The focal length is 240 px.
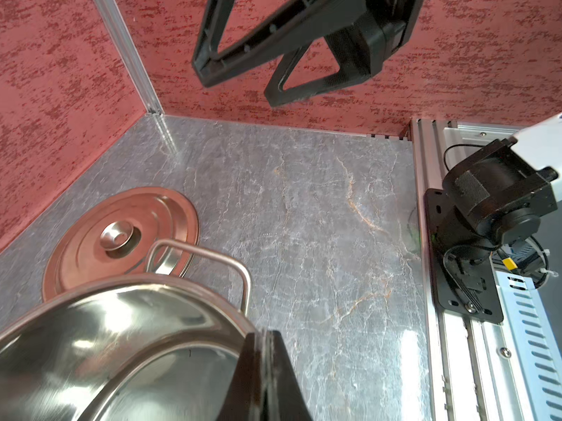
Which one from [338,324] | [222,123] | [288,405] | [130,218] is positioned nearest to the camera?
[288,405]

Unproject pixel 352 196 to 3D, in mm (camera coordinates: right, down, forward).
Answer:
(128, -23, 445)

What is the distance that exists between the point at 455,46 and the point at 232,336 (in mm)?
589

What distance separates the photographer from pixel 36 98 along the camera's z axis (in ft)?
1.457

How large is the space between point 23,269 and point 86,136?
0.320m

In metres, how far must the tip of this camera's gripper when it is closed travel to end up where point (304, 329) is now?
0.244

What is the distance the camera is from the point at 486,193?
26.0 cm

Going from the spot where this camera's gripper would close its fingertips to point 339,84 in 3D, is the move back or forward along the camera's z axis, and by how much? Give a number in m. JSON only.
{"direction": "forward", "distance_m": 0.091}

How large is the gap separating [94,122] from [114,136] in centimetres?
5.4

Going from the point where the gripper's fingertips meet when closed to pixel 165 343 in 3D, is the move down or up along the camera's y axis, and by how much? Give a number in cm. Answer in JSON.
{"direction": "down", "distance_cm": 6.4}

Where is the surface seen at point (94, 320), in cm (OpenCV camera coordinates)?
(-15.7, 8.7, 18.8)

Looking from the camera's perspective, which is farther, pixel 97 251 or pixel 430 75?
pixel 430 75

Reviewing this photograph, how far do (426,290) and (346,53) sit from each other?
30.5 cm

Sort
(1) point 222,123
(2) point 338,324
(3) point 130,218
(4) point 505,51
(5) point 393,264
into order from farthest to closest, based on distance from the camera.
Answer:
(1) point 222,123
(4) point 505,51
(3) point 130,218
(5) point 393,264
(2) point 338,324

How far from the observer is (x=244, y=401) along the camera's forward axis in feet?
0.203

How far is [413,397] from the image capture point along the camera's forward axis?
274 millimetres

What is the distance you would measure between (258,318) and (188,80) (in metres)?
0.618

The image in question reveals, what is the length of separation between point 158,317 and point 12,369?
10.7 cm

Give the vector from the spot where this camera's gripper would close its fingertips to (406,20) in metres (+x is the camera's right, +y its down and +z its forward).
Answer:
(0.071, -0.141, 0.029)

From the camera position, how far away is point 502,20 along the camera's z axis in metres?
0.421

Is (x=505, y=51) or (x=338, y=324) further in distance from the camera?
(x=505, y=51)

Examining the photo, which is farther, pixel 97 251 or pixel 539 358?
pixel 97 251

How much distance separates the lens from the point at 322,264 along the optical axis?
1.213 feet

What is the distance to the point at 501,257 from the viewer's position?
367 mm

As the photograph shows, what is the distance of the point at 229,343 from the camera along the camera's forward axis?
0.183m

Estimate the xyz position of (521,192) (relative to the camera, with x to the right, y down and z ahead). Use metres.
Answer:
(0.226, -0.016, 0.241)

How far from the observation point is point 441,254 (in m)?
0.358
